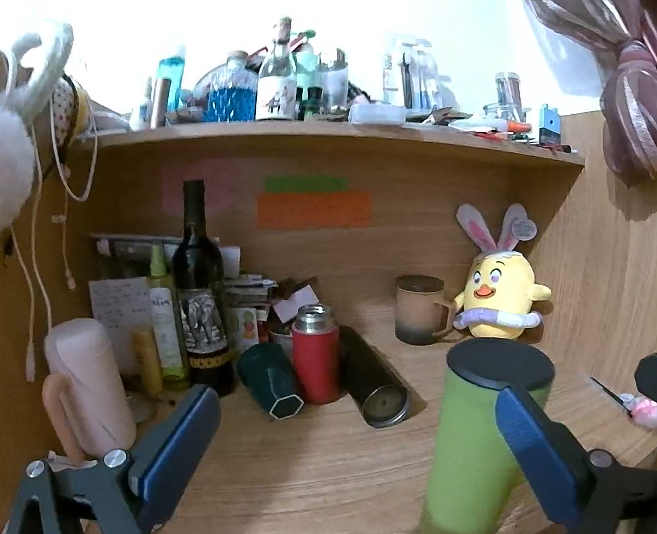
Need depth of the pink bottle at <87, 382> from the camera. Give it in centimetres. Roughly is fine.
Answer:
26 cm.
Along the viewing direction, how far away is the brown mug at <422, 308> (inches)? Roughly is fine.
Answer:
23 in.
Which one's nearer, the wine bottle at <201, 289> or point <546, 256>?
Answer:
The wine bottle at <201, 289>.
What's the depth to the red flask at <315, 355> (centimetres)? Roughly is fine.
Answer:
41 cm.
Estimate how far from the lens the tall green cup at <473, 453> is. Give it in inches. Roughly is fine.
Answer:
6 in.
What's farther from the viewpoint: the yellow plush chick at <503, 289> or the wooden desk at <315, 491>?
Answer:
The yellow plush chick.
